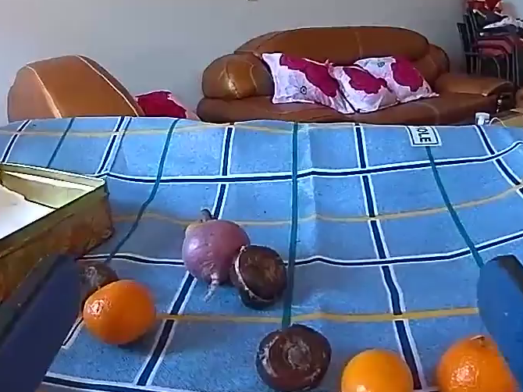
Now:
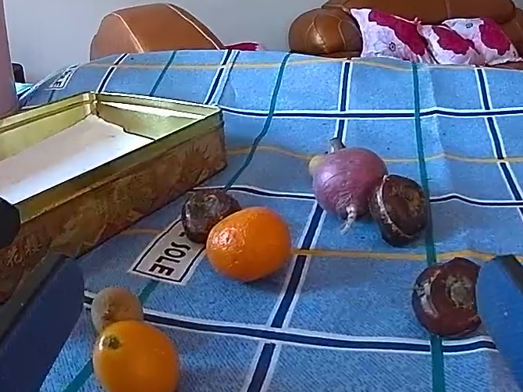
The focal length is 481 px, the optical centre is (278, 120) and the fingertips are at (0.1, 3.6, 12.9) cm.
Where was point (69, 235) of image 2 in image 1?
out of view
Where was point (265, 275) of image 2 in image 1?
[134, 339]
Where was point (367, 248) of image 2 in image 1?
[229, 312]
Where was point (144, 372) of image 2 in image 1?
out of view
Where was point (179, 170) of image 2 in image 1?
[67, 241]
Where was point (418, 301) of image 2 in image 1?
[261, 363]
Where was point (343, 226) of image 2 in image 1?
[208, 292]
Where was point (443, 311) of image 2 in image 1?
[282, 372]
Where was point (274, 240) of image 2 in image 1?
[140, 309]
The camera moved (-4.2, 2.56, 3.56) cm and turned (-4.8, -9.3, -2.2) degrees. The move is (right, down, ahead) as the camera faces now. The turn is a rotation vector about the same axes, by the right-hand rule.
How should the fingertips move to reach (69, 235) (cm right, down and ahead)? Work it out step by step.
Same point in image 1: out of view, so can't triangulate
Estimated depth: about 27.3 cm
Right of the camera: about -13.0 cm
Down from the camera: about 7.2 cm
From the fingertips = (right, down, depth) - fingertips = (-13.0, 7.2, 27.3) - (0.1, 3.6, 12.9) = (-13.1, 3.6, 14.4) cm
Between the fingers? no
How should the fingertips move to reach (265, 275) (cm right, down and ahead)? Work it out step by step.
Same point in image 1: (134, 339)
Lens distortion: too large to triangulate
Estimated depth: about 24.7 cm
Right of the camera: about -0.7 cm
Down from the camera: about 8.3 cm
From the fingertips = (right, down, depth) - fingertips = (-0.7, 8.3, 24.7) - (0.1, 3.6, 12.9) = (-0.8, 4.7, 11.8) cm
Between the fingers? no
